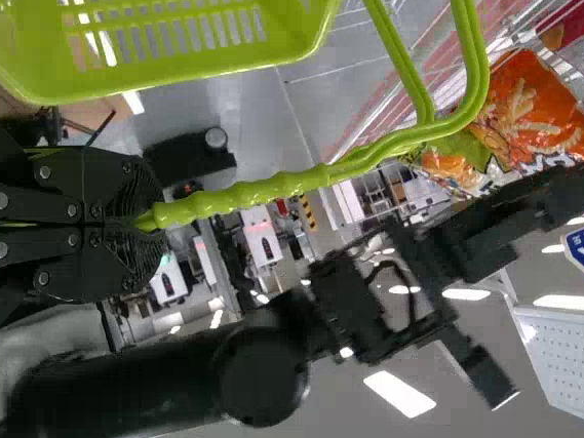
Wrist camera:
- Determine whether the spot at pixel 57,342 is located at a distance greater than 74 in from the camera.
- no
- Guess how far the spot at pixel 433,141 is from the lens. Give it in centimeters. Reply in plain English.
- From where the picture was taken, the spot at pixel 433,141 is about 57.3 cm away.
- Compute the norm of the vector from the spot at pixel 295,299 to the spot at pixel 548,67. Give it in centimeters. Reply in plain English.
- From the spot at pixel 295,299 to the spot at pixel 548,67 it is 37.2 cm.
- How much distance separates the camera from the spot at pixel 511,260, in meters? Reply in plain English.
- Along the camera's viewing axis, the spot at pixel 511,260 is 0.300 m out.
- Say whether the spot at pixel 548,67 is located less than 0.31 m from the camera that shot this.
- no
